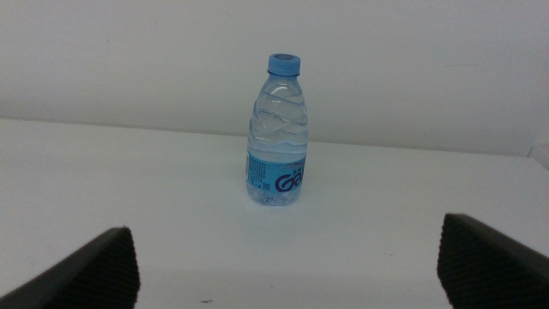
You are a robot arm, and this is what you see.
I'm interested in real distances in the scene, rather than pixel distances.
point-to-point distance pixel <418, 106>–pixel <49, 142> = 21.9 inches
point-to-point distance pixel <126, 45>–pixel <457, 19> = 19.2 inches
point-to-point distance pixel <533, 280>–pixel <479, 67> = 23.9 inches
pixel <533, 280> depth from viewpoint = 3.3 inches
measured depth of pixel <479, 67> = 23.7 inches
